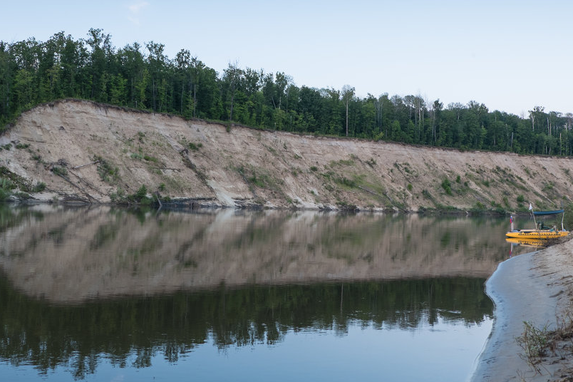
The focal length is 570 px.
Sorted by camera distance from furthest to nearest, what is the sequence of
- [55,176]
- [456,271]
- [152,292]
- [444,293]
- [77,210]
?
[55,176], [77,210], [456,271], [444,293], [152,292]

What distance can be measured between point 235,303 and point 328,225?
37703 mm

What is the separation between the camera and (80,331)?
12.7 meters

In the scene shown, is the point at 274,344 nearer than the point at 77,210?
Yes

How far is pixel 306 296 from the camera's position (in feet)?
62.4

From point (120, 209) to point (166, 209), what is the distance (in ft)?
23.6

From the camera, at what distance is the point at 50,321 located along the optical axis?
523 inches

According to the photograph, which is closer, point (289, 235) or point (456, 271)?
point (456, 271)

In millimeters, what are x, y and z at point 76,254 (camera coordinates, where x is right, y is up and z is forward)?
(-9209, -2774, 24494)

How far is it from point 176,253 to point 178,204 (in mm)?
48095

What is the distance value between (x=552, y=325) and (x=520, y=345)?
2269 millimetres

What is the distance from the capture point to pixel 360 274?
24607 millimetres

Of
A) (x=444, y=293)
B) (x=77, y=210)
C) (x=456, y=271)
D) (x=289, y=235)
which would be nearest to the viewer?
(x=444, y=293)

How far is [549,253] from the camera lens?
31674 mm

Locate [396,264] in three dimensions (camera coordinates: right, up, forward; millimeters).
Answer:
(5352, -3605, 28665)

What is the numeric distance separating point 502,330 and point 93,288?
1184cm

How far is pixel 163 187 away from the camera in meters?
74.3

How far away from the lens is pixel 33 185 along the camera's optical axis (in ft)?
218

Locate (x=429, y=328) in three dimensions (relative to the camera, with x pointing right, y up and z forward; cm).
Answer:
(387, -374, 1609)

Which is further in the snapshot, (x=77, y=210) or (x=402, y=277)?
(x=77, y=210)

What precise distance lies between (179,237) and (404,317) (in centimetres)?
2014

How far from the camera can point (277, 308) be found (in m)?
16.9

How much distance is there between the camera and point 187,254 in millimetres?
27270
